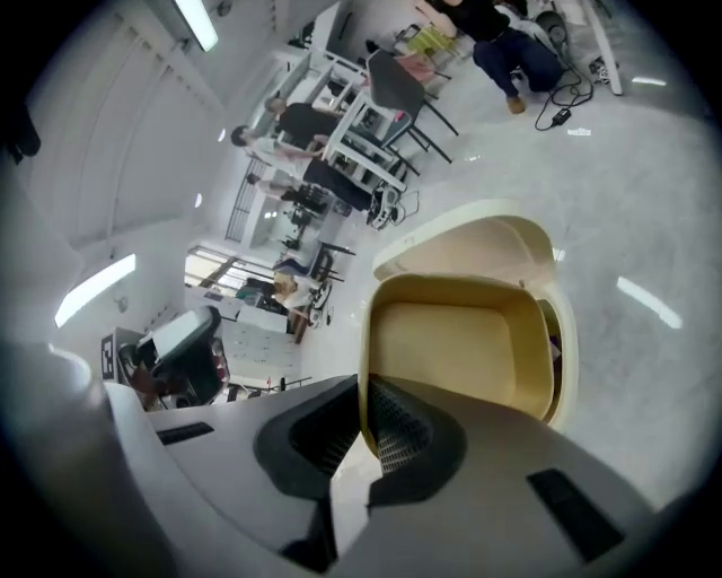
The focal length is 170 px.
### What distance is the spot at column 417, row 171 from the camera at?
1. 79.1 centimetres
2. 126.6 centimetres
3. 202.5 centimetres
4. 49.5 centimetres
2.

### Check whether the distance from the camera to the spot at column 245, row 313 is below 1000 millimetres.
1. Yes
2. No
2.

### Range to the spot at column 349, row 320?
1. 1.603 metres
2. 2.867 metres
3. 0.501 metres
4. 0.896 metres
1.

